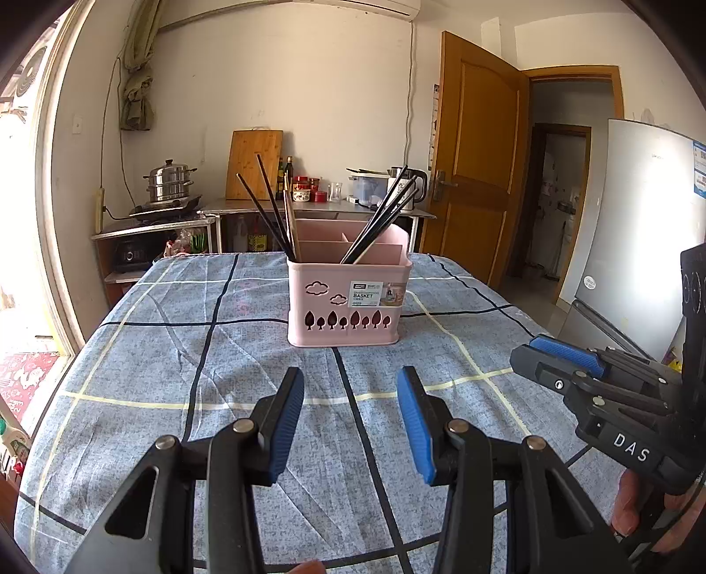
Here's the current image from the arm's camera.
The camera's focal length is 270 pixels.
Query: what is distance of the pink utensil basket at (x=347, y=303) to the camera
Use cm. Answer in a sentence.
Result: From the lens, the pink utensil basket at (x=347, y=303) is about 32.2 centimeters away.
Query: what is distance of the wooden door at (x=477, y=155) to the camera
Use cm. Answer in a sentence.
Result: From the lens, the wooden door at (x=477, y=155) is about 134.8 centimeters away.
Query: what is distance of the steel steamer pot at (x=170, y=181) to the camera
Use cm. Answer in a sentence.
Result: From the lens, the steel steamer pot at (x=170, y=181) is about 105.4 centimeters away.
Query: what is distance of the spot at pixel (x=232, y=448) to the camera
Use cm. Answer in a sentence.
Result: From the lens, the spot at pixel (x=232, y=448) is about 6.4 centimeters away.
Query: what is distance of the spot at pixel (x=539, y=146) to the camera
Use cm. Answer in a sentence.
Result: From the lens, the spot at pixel (x=539, y=146) is about 222.9 centimeters away.
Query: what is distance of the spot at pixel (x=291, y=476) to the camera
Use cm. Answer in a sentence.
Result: From the lens, the spot at pixel (x=291, y=476) is about 18.0 centimeters away.
